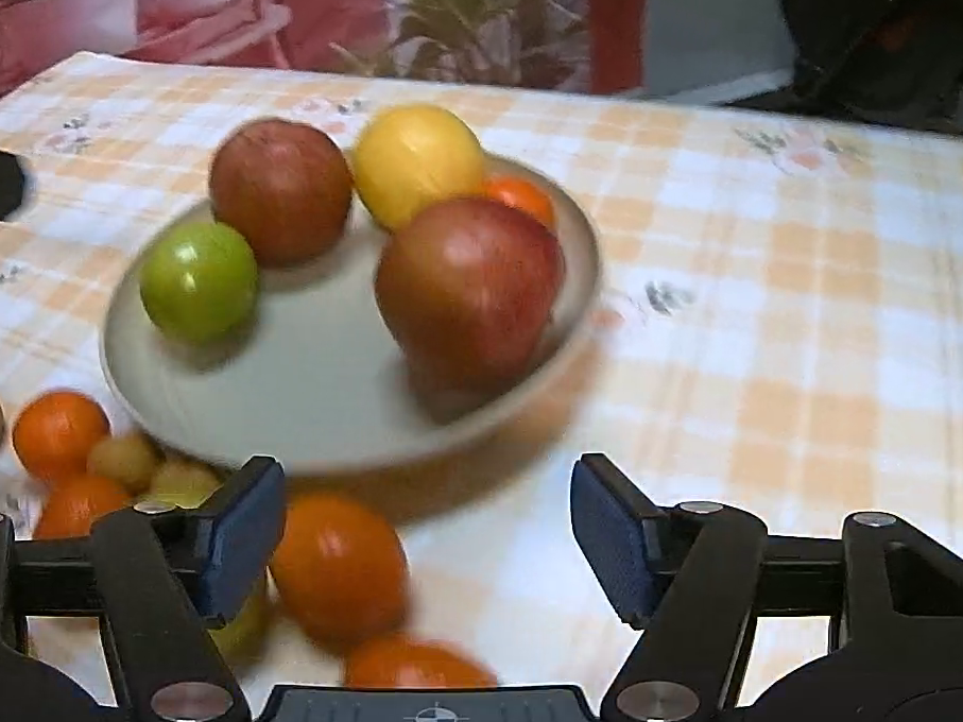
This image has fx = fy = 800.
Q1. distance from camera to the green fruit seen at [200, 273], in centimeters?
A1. 29.2 cm

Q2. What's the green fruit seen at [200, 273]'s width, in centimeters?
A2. 4.7 cm

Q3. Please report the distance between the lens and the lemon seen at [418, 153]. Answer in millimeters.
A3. 320 mm

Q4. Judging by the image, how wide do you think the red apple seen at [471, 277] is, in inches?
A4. 2.2 in

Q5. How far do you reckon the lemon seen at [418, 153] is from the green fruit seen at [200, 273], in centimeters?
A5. 10.0 cm

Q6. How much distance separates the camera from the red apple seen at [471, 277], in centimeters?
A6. 23.8 cm

